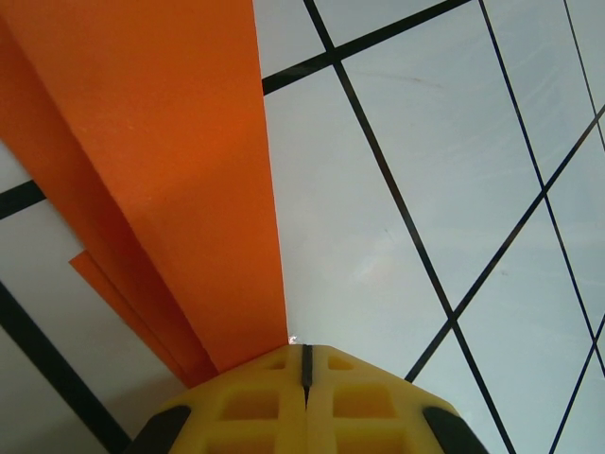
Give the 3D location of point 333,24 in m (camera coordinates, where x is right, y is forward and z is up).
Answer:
(0.010, 0.112, 0.062)

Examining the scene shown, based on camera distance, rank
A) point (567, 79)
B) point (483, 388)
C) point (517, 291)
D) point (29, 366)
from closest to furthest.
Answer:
point (29, 366), point (483, 388), point (517, 291), point (567, 79)

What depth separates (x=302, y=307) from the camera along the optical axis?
100mm

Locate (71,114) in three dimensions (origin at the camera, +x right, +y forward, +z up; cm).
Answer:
(-3.9, 6.3, 1.9)

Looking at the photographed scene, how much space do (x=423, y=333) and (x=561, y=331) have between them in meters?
0.113

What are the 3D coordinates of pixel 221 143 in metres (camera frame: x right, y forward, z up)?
(-0.017, 0.078, 0.018)

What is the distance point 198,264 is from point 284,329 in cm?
2.7

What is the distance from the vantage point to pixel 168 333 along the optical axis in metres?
0.078

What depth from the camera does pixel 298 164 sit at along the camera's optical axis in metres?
0.102

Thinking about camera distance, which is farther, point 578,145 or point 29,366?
point 578,145

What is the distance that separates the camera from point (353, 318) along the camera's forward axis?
0.360ft

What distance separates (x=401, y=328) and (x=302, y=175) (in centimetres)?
6.0

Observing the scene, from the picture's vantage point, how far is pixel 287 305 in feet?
0.319

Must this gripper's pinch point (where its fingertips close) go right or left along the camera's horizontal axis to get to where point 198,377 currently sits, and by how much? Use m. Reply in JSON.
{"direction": "left", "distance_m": 0.024}

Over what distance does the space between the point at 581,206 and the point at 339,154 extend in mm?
187

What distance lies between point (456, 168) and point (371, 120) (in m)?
0.047

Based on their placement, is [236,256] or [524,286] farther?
[524,286]

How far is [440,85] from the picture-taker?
0.465 feet

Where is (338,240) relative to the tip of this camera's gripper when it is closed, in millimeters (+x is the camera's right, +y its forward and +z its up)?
(10, 15, 31)

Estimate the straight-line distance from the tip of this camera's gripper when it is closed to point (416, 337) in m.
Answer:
0.049

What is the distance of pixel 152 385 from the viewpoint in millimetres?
77

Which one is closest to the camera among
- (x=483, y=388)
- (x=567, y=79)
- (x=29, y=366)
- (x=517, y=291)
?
(x=29, y=366)

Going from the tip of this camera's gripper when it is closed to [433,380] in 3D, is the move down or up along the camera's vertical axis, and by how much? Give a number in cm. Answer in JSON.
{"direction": "down", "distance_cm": 1.8}

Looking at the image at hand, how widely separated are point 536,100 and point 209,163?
0.616 ft

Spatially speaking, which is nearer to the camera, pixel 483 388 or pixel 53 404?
pixel 53 404

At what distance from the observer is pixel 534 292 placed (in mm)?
176

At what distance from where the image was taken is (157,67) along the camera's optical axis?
70mm
